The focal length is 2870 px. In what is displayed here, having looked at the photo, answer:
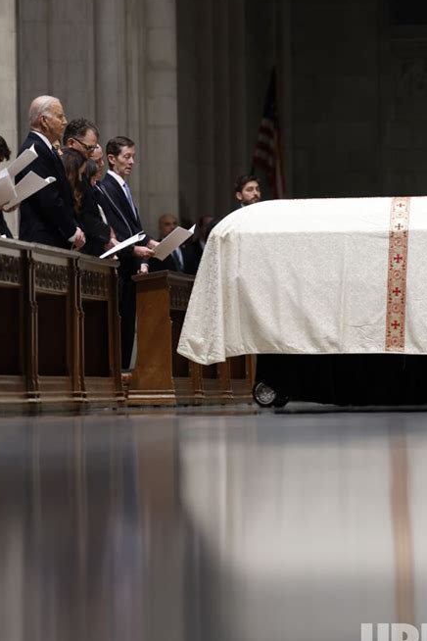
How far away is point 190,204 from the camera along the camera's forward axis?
1278 inches

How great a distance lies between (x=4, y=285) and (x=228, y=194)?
2203 centimetres

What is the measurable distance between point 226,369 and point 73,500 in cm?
1541

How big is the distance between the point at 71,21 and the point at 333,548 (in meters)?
23.5

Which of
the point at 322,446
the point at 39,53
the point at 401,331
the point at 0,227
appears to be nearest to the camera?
the point at 322,446

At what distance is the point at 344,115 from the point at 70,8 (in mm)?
18337

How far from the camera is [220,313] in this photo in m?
14.9

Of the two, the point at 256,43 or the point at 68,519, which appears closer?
the point at 68,519

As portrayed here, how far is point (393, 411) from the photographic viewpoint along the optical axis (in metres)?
14.5

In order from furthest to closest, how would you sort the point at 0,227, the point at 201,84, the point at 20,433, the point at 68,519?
the point at 201,84 > the point at 0,227 > the point at 20,433 > the point at 68,519

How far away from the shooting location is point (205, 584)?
3012mm

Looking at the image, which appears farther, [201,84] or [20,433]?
[201,84]

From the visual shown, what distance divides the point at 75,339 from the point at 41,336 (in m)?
0.39

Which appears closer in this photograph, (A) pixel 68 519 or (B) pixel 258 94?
(A) pixel 68 519

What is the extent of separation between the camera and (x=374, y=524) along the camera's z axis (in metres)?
4.04

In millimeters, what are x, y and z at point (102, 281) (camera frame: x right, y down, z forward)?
(-681, -237, 17592)

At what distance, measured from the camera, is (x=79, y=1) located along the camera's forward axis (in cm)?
2684

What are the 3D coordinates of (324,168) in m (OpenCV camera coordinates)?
(1.72, -2.36, 44.53)

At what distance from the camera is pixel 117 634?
2.48 metres

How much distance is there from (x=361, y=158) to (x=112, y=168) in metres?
25.9

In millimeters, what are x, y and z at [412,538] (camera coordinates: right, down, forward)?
(255, 278, 3670)

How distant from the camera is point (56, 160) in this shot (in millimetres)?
16514

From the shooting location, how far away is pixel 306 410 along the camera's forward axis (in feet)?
51.0
